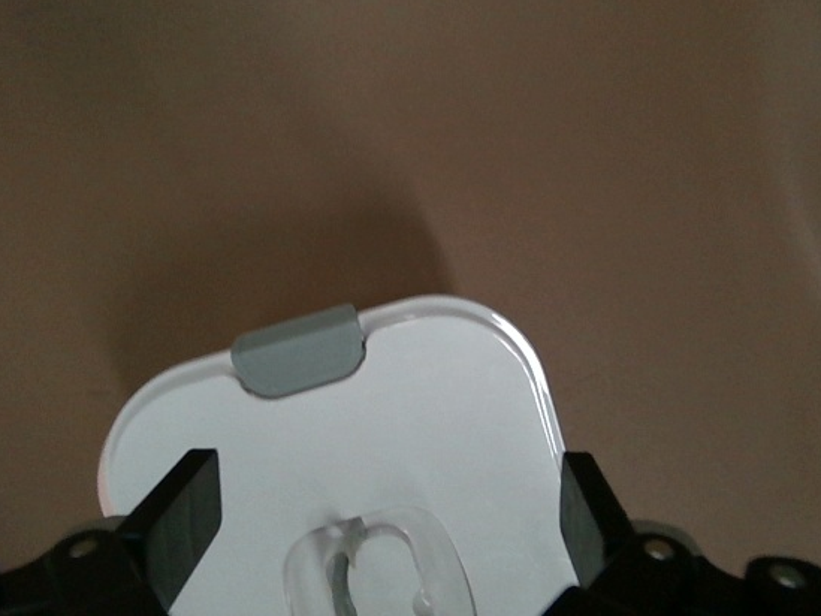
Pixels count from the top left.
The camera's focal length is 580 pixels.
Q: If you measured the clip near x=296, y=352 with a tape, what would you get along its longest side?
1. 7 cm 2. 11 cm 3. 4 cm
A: 1
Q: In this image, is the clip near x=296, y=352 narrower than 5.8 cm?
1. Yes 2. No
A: 1
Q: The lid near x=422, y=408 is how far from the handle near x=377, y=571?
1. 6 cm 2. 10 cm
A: 2
